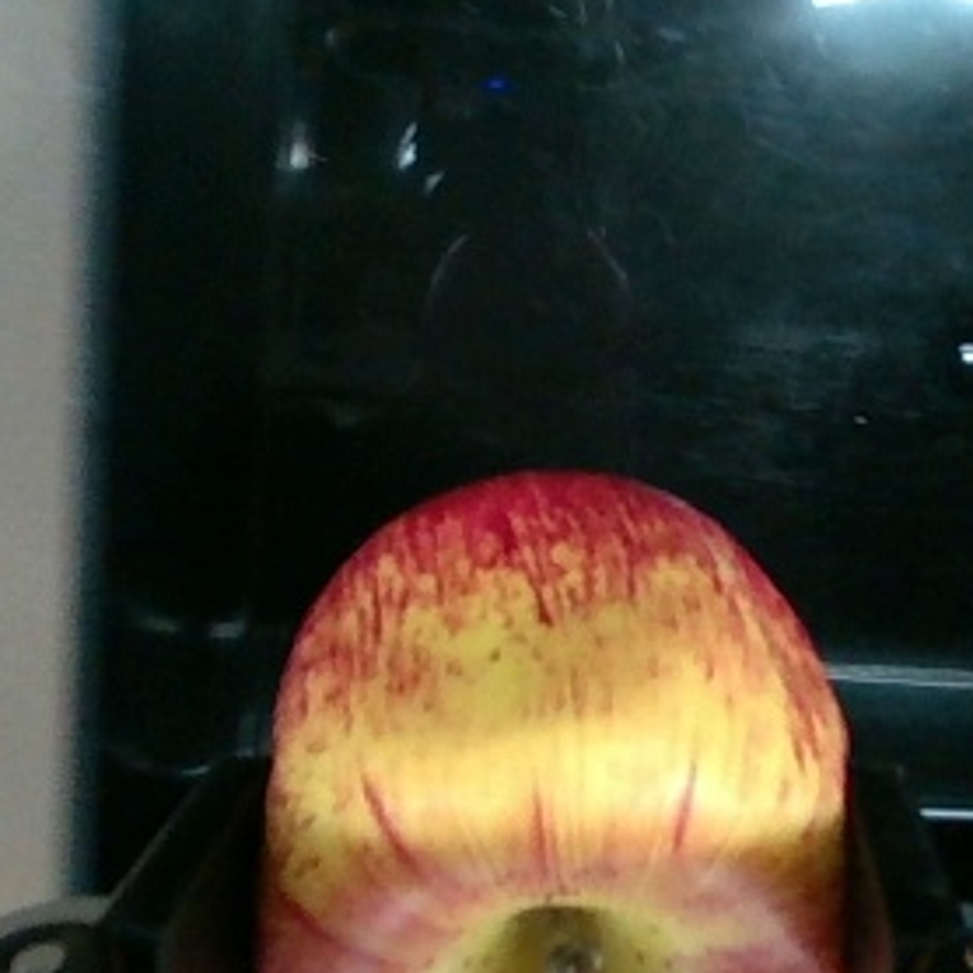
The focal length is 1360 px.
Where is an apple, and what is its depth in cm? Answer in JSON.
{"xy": [554, 796], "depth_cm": 12.6}
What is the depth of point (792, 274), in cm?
28.5
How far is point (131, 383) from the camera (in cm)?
18.9
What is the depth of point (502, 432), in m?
0.287
